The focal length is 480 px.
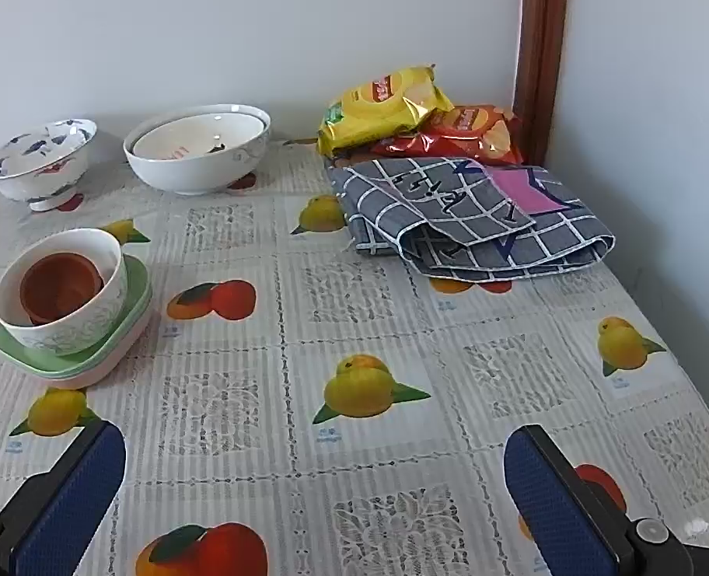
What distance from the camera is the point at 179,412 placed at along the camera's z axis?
0.332 meters

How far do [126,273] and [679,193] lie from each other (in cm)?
60.8

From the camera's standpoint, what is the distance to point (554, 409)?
1.115 feet

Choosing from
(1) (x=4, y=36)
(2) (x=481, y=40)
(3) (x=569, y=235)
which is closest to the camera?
(3) (x=569, y=235)

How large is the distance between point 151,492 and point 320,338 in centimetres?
18.4

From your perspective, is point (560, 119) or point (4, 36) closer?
point (4, 36)

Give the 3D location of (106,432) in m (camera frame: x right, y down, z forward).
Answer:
(-0.057, 0.033, 0.096)

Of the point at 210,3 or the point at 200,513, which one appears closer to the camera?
the point at 200,513

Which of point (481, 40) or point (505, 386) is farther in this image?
point (481, 40)

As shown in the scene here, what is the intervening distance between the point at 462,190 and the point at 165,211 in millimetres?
341

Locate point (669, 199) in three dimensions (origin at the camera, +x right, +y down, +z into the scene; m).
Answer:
(0.397, -0.111, 0.500)

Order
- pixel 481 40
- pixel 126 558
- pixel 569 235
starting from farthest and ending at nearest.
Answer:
1. pixel 481 40
2. pixel 569 235
3. pixel 126 558

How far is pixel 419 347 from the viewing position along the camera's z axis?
1.286ft

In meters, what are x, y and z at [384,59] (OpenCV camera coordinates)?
(0.051, -0.353, 0.682)

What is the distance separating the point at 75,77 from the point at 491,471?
0.734 m

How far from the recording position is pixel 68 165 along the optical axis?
51.8cm

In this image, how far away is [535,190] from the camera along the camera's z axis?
0.514 m

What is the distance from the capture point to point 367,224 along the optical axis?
47.7 centimetres

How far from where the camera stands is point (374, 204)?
0.451 metres

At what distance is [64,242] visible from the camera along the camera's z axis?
0.367m

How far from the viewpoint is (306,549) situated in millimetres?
260

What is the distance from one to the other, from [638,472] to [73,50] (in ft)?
2.747

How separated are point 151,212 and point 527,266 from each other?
425 mm
